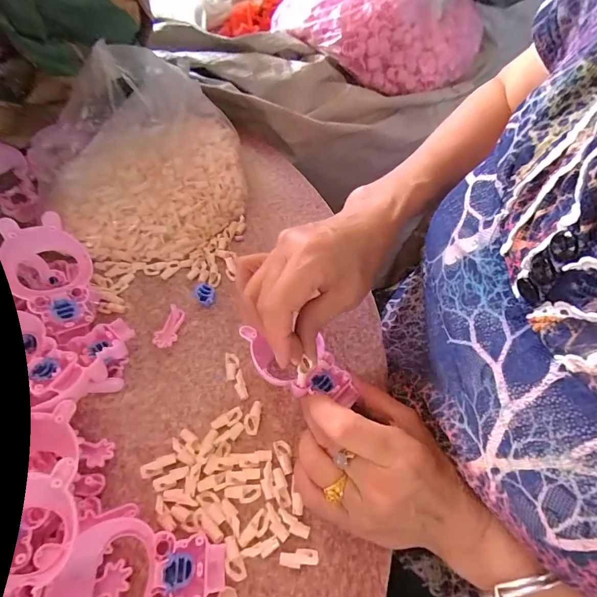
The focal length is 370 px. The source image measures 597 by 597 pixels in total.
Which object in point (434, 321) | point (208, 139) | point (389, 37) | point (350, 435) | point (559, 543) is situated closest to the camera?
point (559, 543)

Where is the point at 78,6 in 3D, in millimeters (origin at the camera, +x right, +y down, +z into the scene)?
(-230, -305, 383)

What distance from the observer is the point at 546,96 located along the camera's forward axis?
177 mm

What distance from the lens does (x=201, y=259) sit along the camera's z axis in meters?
0.374

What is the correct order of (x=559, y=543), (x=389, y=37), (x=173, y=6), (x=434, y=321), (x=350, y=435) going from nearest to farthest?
(x=559, y=543), (x=350, y=435), (x=434, y=321), (x=389, y=37), (x=173, y=6)

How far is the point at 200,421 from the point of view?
28.5 centimetres

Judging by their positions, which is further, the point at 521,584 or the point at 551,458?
the point at 521,584

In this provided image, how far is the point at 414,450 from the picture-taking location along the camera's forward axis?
213 mm

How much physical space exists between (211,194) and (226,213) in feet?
0.082

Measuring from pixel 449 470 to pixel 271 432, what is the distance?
0.417 feet

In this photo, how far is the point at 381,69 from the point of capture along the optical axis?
0.498 meters

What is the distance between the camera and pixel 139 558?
23.6 cm

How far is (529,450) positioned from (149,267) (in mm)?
339

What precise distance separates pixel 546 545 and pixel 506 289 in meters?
0.118

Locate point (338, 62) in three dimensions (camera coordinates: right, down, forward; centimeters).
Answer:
(5.4, -31.8, 49.3)

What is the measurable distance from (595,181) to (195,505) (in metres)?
0.278

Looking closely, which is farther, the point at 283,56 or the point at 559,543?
the point at 283,56

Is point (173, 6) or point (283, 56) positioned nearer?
point (283, 56)

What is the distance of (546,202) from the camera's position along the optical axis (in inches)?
6.11

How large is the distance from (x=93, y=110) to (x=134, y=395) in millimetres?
265

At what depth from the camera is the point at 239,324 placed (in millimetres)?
336

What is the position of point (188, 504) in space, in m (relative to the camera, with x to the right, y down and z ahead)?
(-0.075, 0.140, 0.250)

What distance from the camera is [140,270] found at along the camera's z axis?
1.203 feet
